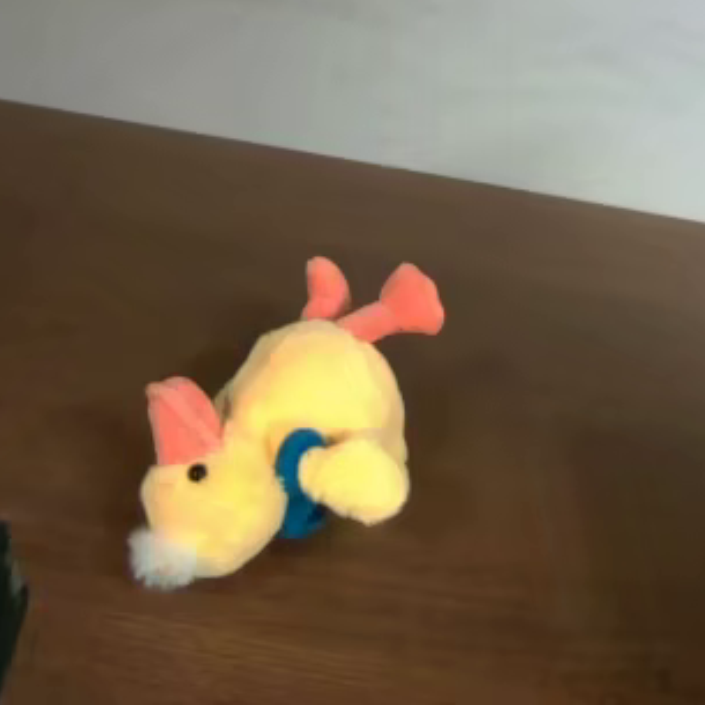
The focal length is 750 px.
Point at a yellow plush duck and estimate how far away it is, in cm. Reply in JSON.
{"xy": [276, 454], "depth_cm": 27.0}
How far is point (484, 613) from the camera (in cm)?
27.6
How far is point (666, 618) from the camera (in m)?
0.28
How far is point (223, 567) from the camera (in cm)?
26.1
